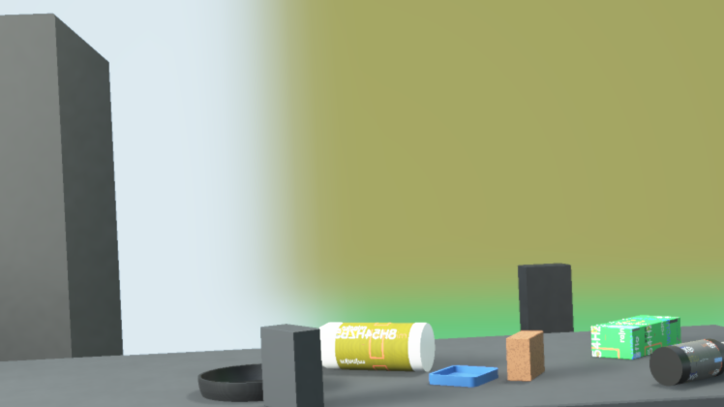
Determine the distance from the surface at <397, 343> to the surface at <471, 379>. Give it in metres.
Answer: 0.135 meters
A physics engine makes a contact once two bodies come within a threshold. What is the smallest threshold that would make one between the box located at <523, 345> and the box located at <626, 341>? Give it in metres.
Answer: 0.135 meters
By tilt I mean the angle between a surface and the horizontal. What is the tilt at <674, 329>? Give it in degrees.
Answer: 90°
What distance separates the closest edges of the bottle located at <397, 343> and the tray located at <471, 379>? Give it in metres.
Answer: 0.036 meters
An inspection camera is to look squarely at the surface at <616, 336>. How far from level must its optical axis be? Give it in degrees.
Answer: 0°
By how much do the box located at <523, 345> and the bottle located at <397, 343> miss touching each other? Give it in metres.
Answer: 0.115 meters
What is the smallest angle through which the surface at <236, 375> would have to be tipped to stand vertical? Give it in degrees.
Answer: 10°
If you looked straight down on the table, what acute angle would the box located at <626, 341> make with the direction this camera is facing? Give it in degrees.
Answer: 43°
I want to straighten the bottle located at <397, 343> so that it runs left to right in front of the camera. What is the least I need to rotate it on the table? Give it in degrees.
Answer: 22°
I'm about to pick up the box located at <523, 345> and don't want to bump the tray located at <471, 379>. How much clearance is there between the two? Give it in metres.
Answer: 0.016 meters
